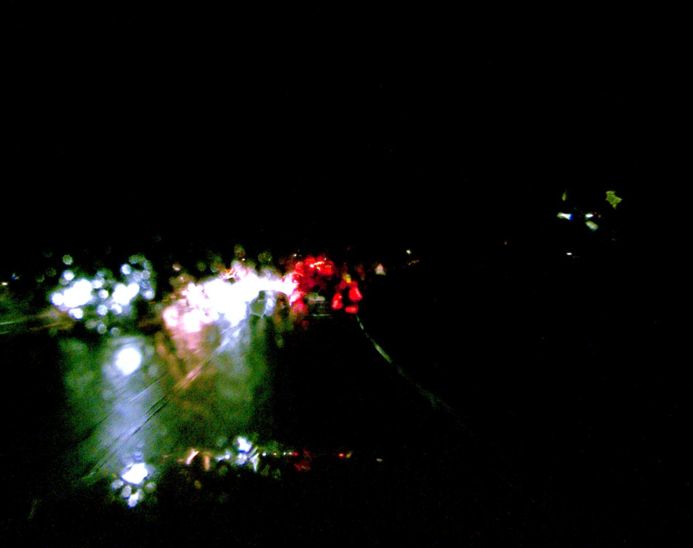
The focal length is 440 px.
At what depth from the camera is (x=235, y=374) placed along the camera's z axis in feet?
22.7

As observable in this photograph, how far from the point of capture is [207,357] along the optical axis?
27.6ft

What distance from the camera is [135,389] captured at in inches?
233

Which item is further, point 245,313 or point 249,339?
point 245,313

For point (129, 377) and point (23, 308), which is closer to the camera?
point (129, 377)

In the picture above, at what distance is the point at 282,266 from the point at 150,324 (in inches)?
201

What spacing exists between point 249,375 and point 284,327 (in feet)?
21.8

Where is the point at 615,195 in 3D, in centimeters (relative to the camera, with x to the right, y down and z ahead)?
(670, -196, 1223)

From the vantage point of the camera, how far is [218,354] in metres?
8.59

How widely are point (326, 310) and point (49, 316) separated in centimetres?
909

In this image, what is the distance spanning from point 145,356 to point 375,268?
1387 inches

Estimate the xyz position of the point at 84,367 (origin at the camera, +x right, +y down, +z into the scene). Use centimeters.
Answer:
(-458, 161, 713)

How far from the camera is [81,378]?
20.5 feet

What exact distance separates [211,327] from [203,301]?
1115 centimetres

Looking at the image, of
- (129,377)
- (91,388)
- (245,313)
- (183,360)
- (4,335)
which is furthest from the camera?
(245,313)

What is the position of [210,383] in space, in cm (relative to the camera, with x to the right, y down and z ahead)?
(-210, 165, 650)

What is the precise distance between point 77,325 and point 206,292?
11.5 m

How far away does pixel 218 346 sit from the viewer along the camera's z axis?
9.89 metres

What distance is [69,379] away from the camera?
6.16 meters

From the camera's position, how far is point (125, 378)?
6511 mm

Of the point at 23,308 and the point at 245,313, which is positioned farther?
the point at 245,313

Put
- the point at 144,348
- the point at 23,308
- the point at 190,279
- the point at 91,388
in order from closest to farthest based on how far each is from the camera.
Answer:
the point at 91,388 → the point at 144,348 → the point at 23,308 → the point at 190,279

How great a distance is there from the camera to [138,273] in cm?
1532
